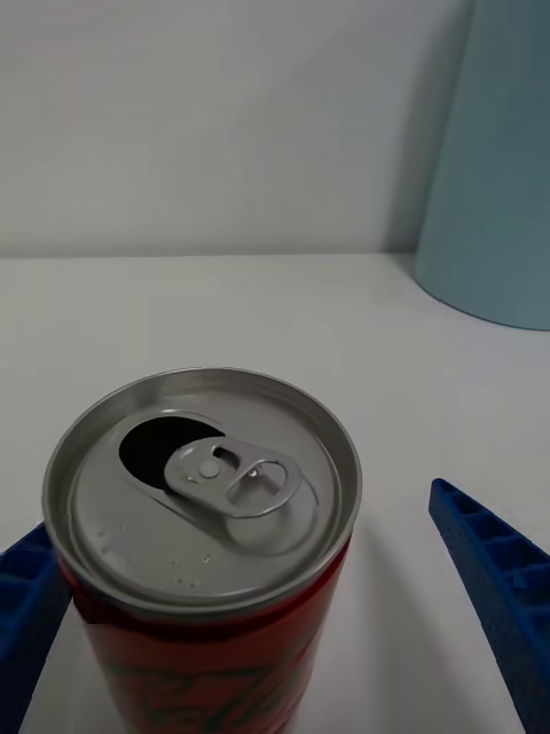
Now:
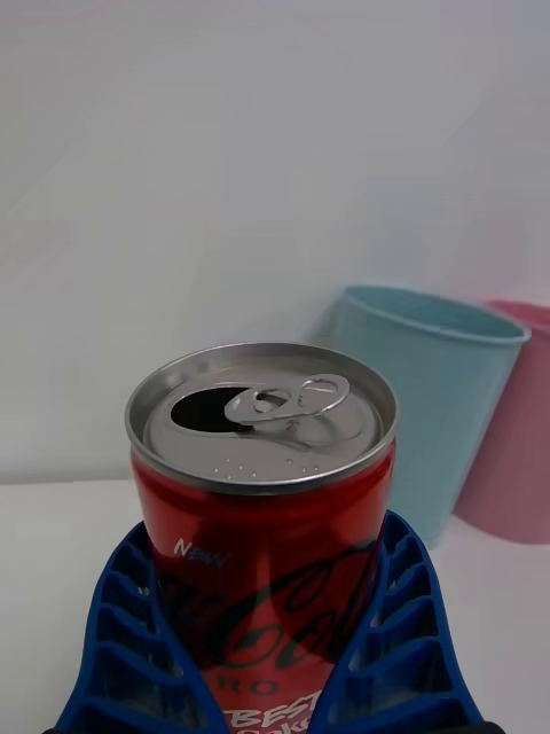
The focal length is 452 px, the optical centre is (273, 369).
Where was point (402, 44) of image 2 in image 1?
out of view
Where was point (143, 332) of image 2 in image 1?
[223, 27]
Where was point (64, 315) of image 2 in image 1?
[122, 2]
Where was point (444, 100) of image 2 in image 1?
out of view
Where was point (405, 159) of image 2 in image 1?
out of view
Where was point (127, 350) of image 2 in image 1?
[205, 58]
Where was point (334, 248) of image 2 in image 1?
out of view
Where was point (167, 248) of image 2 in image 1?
out of view
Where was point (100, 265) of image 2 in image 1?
out of view
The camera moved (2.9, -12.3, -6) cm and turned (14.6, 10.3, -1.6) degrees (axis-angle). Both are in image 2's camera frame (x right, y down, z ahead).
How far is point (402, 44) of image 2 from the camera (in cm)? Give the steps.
Same point in image 1: out of view, so can't triangulate
Depth by eye ≈ 38.4 cm
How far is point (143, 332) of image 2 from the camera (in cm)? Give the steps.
Same point in image 1: (223, 27)
Lens distortion: small
With the camera's turn undone = (223, 27) rotated by (-14.6, -10.3, 1.6) degrees = (158, 172)
Parallax in y = 172 − 332 = -160 px
Pixels from centre = 172 − 369 = -197 px
Depth = (focal length × move down − pixels from centre × move ahead) / parallax = (452 × (-12.3) − (-197) × (-6)) / (-160) = (-5559.6 − 1182) / (-160) = -6741.6 / (-160) = 42.1 cm
